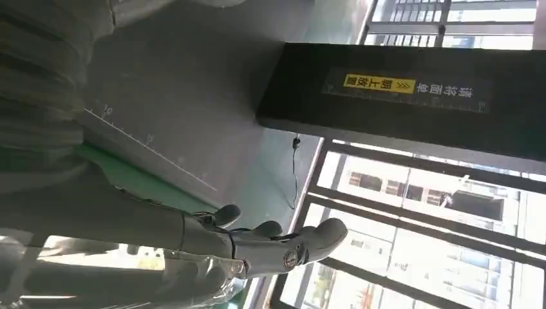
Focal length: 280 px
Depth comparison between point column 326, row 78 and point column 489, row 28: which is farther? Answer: Point column 489, row 28
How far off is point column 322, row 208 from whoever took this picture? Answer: 3.08 metres
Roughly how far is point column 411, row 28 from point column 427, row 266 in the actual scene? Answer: 2.61 metres
